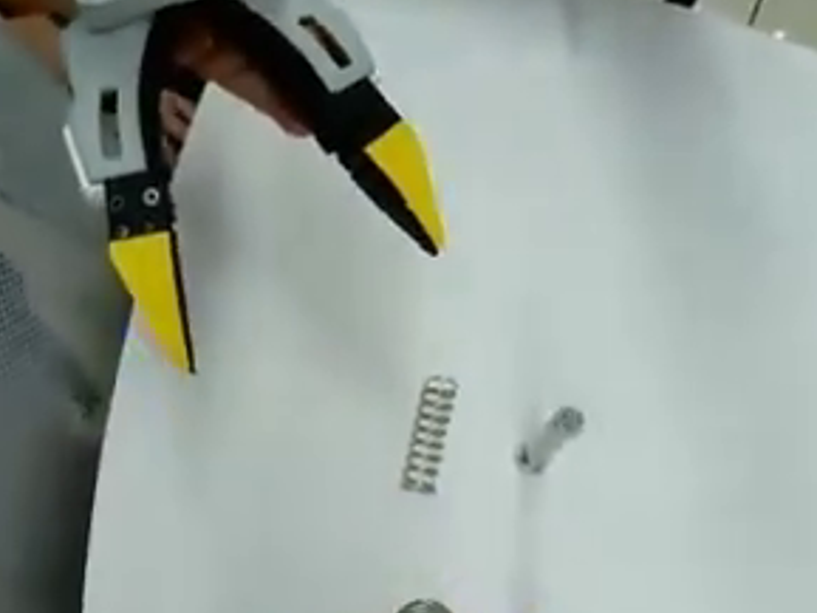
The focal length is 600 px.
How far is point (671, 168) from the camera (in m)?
0.351
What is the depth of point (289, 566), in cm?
24.6
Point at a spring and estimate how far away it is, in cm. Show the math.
Pixel: (433, 411)
Endpoints: (416, 492), (442, 377)
Span in pixels = sqrt((442 - 416)^2 + (492 - 377)^2) = 118 px
Real span: about 5.6 cm
Depth = focal length * real span / span in pixels = 600 * 5.6 / 118 = 28.5 cm
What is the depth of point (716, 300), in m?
0.312
